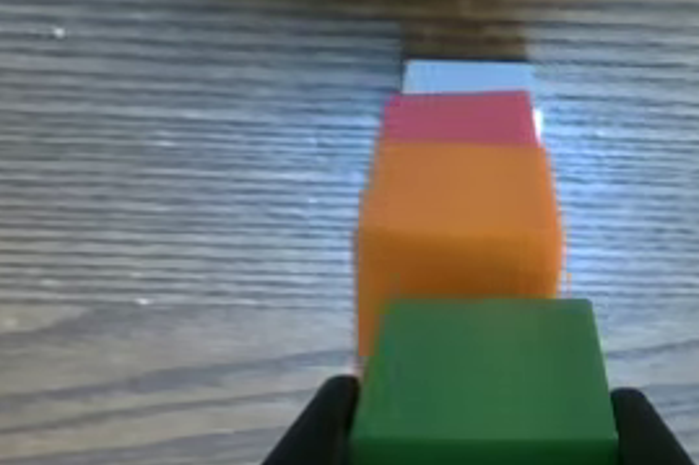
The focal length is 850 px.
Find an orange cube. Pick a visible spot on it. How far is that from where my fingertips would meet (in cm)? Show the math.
Where the fingertips would meet: at (482, 429), depth ≈ 9.9 cm
Orange cube: at (461, 224), depth ≈ 10.9 cm
Ahead = object depth - fingertip depth = 10.9 - 9.9 = 1.0 cm
Right of the fingertips ≈ -0.3 cm
Down from the fingertips ≈ -2.3 cm
Total distance = sqrt(ahead^2 + right^2 + down^2) = sqrt(1.0^2 + (-0.3)^2 + (-2.3)^2) = 2.5 cm
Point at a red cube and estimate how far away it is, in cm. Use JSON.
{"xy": [456, 118], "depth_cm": 13.7}
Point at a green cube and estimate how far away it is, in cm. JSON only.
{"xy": [484, 445], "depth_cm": 8.3}
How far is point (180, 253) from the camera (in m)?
0.192
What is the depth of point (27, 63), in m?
0.173
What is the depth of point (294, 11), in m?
0.169
